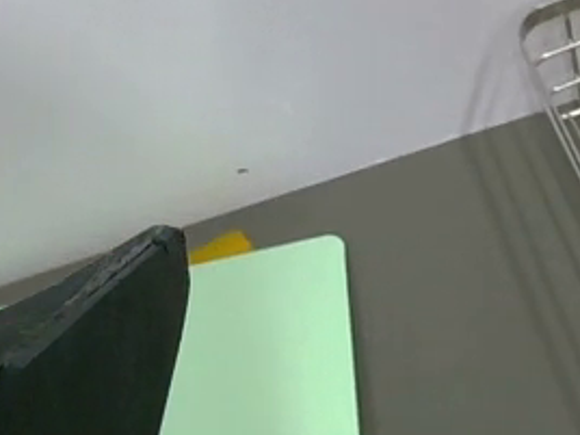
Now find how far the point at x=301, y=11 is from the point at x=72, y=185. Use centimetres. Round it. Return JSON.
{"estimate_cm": 20}
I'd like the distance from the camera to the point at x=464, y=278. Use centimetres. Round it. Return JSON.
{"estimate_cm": 52}
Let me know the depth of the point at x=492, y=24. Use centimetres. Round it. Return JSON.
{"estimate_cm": 50}
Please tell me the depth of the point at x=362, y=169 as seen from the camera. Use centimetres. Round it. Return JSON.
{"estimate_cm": 59}
